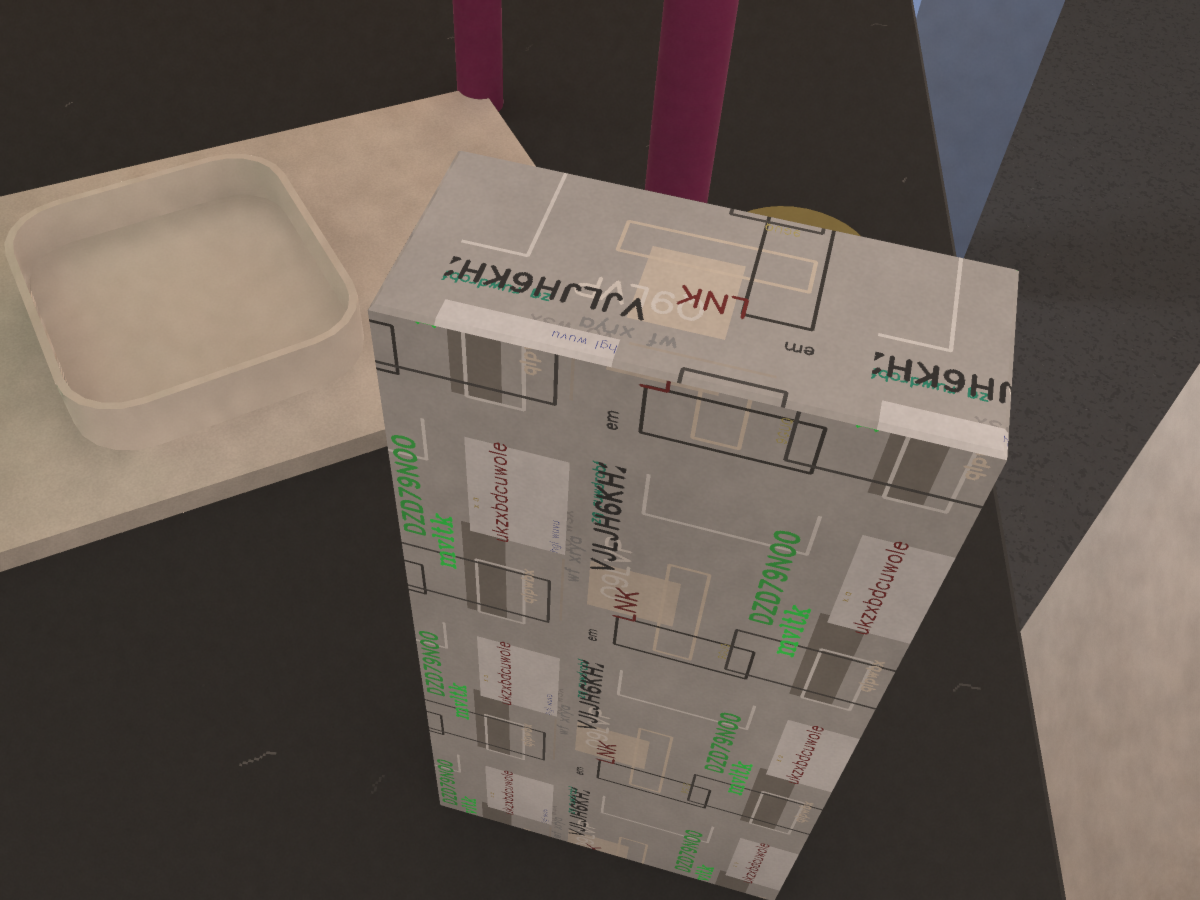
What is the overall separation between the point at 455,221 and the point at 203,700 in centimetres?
20.7

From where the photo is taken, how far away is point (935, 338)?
0.559ft

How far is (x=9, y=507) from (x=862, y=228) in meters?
0.33

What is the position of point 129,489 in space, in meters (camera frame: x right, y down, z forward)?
(-0.149, 0.012, 0.366)

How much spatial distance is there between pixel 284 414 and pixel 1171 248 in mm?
1812

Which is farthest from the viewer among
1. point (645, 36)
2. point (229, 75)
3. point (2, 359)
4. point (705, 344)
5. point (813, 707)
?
point (645, 36)

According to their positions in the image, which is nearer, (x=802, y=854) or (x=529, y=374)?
(x=529, y=374)

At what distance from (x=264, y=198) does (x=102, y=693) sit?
0.675 feet

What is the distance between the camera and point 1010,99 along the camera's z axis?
1485 mm

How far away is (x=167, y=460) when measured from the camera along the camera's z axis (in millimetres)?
374

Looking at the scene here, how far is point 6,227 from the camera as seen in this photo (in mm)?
438

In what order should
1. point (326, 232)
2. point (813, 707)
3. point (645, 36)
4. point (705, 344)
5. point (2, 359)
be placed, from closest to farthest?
point (705, 344), point (813, 707), point (2, 359), point (326, 232), point (645, 36)

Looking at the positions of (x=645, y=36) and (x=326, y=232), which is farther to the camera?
(x=645, y=36)

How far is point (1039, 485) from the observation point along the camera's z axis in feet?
5.05

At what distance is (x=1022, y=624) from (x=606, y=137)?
1.09 m

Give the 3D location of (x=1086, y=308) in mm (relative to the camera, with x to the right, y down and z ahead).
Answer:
(737, -214, 1757)

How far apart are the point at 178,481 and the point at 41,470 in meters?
0.04

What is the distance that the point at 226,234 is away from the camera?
43.7 cm

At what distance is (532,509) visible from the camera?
197 millimetres

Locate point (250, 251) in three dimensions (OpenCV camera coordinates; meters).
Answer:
(-0.130, -0.074, 0.432)

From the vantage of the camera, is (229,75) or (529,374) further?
(229,75)

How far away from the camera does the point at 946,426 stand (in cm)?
16.0

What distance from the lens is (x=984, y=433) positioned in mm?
159
